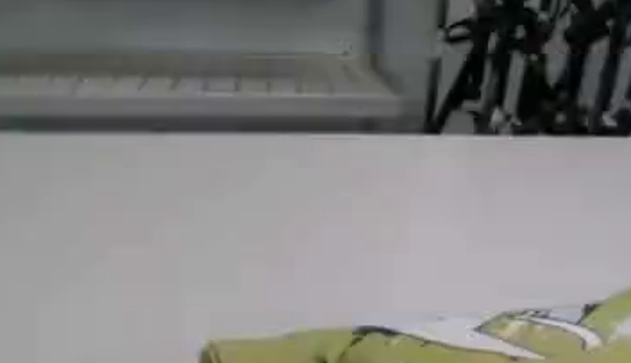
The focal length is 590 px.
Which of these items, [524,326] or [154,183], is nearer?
[524,326]

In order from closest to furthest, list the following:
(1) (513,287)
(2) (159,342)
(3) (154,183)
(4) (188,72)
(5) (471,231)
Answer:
1. (2) (159,342)
2. (1) (513,287)
3. (5) (471,231)
4. (3) (154,183)
5. (4) (188,72)

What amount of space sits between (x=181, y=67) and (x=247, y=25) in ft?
0.722

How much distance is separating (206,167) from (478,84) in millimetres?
949

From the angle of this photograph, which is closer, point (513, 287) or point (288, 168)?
point (513, 287)

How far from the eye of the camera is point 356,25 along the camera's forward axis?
1.419 meters

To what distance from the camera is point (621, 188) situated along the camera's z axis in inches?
21.57

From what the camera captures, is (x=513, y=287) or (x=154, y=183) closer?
(x=513, y=287)

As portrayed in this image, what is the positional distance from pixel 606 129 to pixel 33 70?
4.041 ft

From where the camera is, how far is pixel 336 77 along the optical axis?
1251 mm

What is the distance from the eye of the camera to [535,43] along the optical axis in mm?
1134

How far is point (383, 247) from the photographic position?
0.414 metres

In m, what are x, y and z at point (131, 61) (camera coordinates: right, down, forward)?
(-0.384, -0.247, 1.274)

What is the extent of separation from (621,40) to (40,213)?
1.241 m

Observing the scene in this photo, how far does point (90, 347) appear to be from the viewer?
0.969ft

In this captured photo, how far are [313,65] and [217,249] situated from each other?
3.222 ft

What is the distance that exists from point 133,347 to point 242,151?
1.059 ft

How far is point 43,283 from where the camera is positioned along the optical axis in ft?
1.152

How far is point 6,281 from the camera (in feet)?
1.153

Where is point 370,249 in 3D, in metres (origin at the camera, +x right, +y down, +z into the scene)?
(0.039, 0.048, 0.413)

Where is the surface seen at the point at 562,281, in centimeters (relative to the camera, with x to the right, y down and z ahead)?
(16.3, 6.6, 38.0)

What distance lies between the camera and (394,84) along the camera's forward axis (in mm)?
1167

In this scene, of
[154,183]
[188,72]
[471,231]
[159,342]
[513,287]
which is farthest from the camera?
[188,72]
